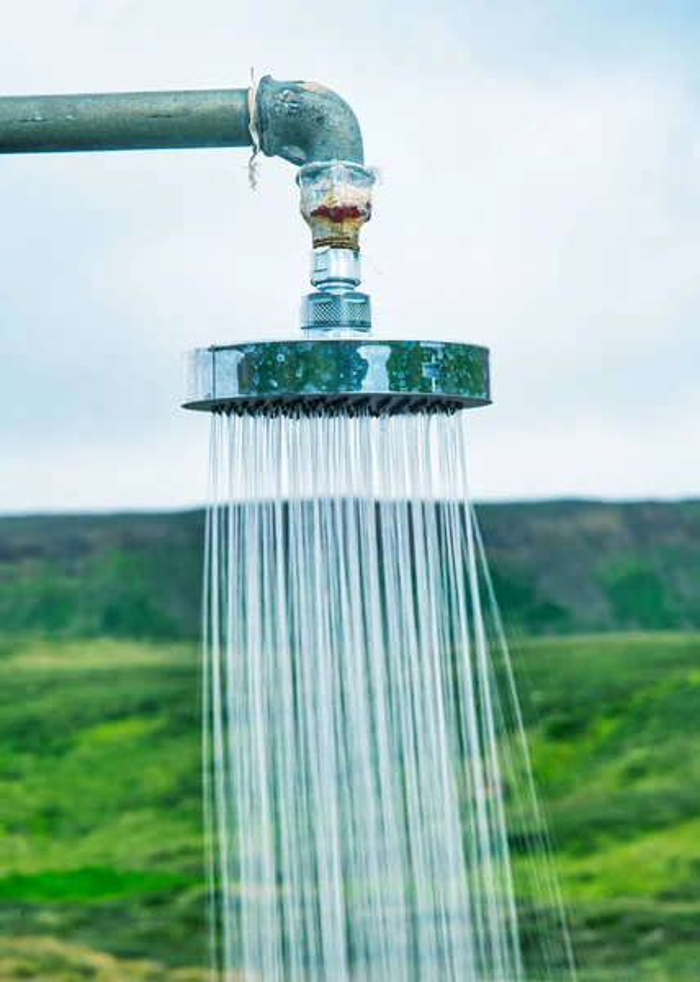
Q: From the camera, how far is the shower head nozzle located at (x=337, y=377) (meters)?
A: Roughly 0.771 metres.
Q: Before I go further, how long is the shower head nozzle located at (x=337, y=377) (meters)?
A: Roughly 0.120 metres.
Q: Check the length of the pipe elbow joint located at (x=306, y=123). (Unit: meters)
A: Roughly 0.051 metres.
